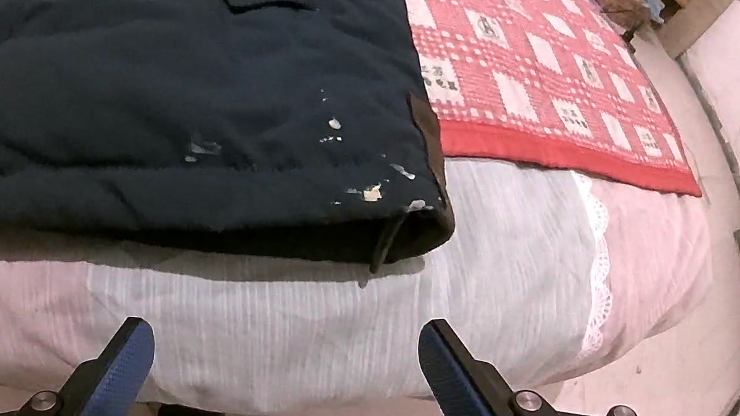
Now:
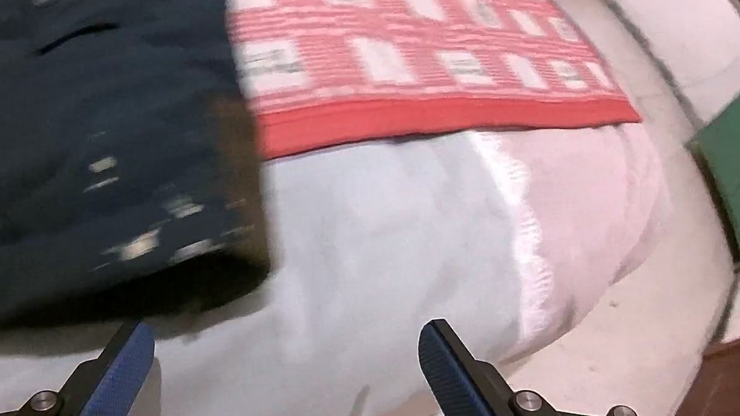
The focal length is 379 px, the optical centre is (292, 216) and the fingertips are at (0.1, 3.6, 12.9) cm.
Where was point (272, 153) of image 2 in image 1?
[443, 152]
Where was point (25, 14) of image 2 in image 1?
out of view
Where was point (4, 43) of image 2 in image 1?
out of view
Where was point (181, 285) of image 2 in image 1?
[376, 236]
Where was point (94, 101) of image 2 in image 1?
[307, 69]
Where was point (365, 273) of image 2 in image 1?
[491, 263]
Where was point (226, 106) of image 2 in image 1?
[420, 104]
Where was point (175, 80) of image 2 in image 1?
[379, 72]
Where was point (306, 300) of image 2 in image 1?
[448, 273]
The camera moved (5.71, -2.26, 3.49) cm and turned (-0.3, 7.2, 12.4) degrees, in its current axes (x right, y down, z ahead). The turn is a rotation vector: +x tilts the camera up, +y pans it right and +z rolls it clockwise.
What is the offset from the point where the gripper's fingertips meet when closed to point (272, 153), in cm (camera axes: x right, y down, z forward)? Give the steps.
Same point in image 1: (443, 152)
Lens distortion: too large to triangulate
Depth ≈ 18.2 cm
Right of the camera = (x − centre x) × depth / focal length = (272 − 292) × 18.2 / 379 = -1.0 cm
Down from the camera = (y − centre y) × depth / focal length = (153 − 216) × 18.2 / 379 = -3.0 cm
From the fingertips = (right, down, depth) − fingertips = (-1.0, -3.0, 18.2) − (0.1, 3.6, 12.9) = (-1.1, -6.6, 5.3) cm
If I closed now, would that point be between the fingertips? no
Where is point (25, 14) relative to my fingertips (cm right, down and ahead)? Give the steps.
Same point in image 1: out of view, so can't triangulate
Depth ≈ 17.9 cm
Right of the camera ≈ -17.9 cm
Down from the camera ≈ -13.6 cm
From the fingertips = (right, down, depth) − fingertips = (-17.9, -13.6, 17.9) − (0.1, 3.6, 12.9) = (-18.0, -17.2, 5.0) cm
If I closed now, would that point be between the fingertips? no
